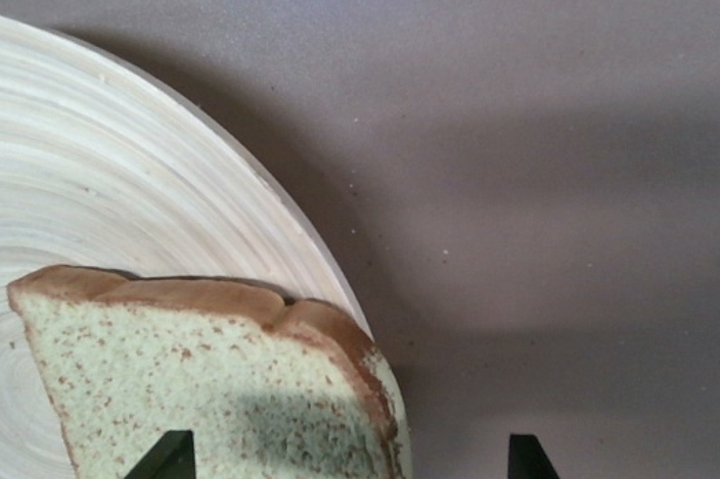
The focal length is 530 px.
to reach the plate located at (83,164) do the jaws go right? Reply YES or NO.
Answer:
NO
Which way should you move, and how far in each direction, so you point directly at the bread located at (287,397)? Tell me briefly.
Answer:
Correction is 2.0 cm to the left and 1.7 cm up.
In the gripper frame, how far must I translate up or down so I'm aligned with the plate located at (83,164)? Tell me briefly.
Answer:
I'd say 8.7 cm up.
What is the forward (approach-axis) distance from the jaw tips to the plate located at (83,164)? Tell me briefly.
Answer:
About 2.0 cm, forward only.
